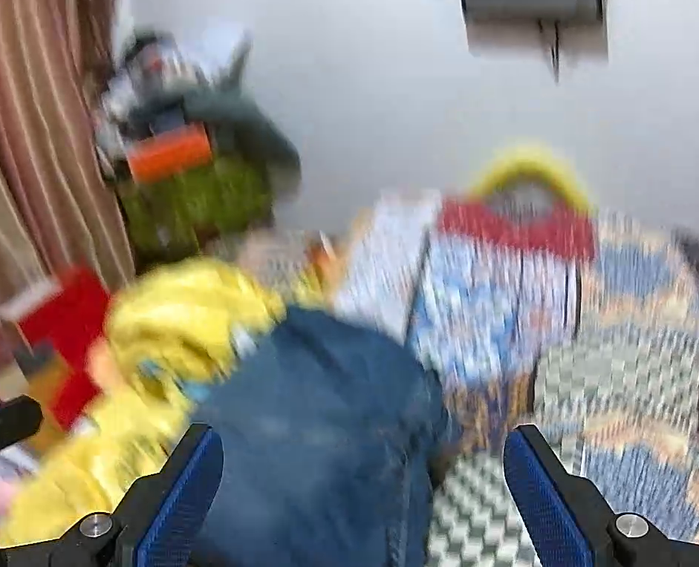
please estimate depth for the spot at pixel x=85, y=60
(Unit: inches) 60.1 inches
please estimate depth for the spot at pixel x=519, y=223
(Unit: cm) 65.6 centimetres
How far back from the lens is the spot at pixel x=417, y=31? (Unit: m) 1.257 metres
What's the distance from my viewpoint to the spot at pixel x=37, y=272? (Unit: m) 1.439 metres
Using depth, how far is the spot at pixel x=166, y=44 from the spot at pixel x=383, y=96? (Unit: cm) 102.4 centimetres
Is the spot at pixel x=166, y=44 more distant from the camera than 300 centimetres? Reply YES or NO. NO
